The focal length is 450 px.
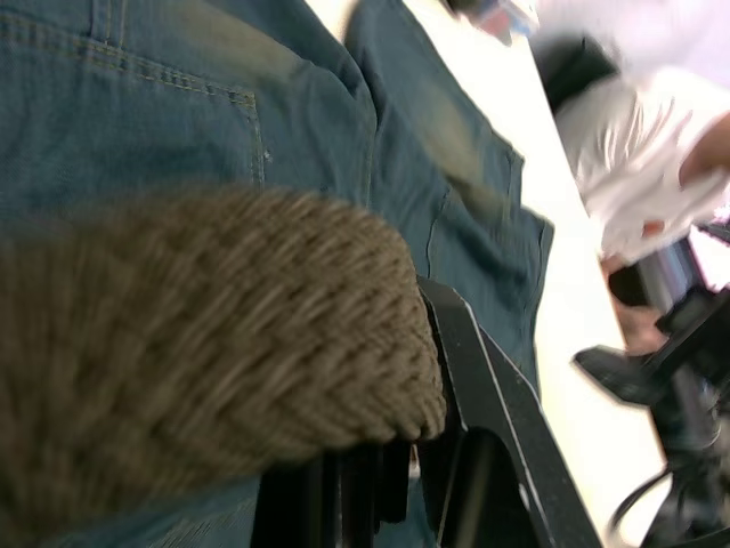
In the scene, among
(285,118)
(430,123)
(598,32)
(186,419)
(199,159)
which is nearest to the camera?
(186,419)

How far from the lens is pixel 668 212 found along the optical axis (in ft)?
3.08

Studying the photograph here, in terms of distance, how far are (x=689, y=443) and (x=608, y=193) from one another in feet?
2.71

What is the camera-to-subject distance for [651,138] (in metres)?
0.88

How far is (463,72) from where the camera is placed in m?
0.51

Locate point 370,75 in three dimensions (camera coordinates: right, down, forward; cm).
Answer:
(0.6, -15.6, 35.2)

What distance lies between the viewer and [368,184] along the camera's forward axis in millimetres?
322

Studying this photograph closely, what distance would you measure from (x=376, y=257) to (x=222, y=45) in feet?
0.83

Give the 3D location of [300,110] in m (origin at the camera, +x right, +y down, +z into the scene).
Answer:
(-0.040, -0.107, 0.293)

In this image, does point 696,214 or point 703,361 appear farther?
point 696,214

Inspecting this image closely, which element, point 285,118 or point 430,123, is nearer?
point 285,118

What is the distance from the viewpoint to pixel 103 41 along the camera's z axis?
0.674 ft

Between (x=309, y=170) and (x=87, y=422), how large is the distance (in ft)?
0.82

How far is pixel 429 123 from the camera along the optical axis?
15.86 inches

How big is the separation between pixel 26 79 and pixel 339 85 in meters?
0.19

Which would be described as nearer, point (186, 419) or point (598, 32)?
point (186, 419)

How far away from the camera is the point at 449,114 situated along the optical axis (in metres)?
0.44

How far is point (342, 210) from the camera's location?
0.07m

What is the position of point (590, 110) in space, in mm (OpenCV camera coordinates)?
(457, -327, 888)

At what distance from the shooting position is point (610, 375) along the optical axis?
9.57 inches

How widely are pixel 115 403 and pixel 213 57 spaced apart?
0.814 feet

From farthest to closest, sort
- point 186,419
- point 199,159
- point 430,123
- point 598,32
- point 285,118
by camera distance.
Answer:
point 598,32 → point 430,123 → point 285,118 → point 199,159 → point 186,419

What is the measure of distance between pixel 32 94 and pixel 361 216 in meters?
0.18
